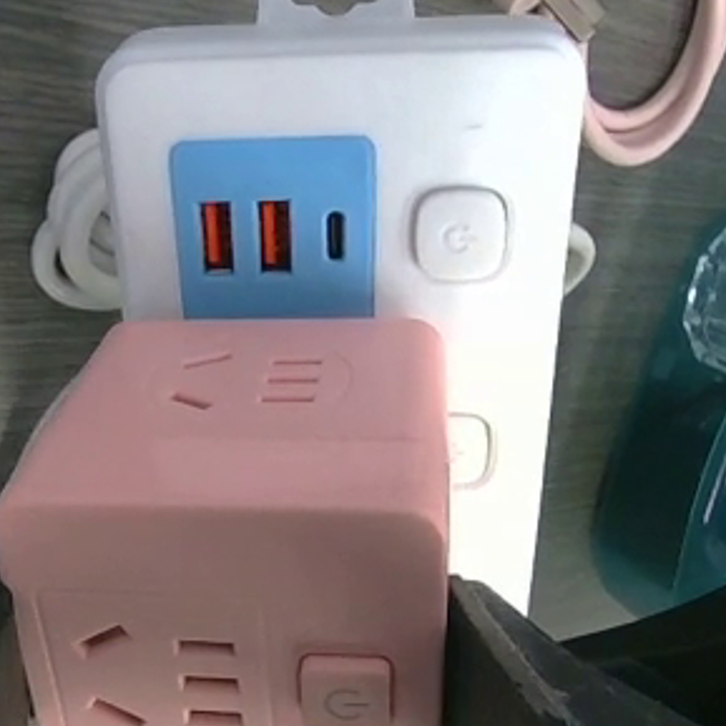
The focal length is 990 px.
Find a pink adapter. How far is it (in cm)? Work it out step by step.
Location: (219, 523)
Edges: (0, 569), (444, 578)
Apparent size = √((444 − 0)² + (578 − 569)²) = 444 px
Physical size ≈ 5.6 cm
Depth = focal length × physical size ÷ apparent size = 990 × 5.6 ÷ 444 = 12.5 cm
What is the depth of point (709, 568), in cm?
36.2
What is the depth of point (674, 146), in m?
0.376
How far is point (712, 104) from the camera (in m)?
0.379
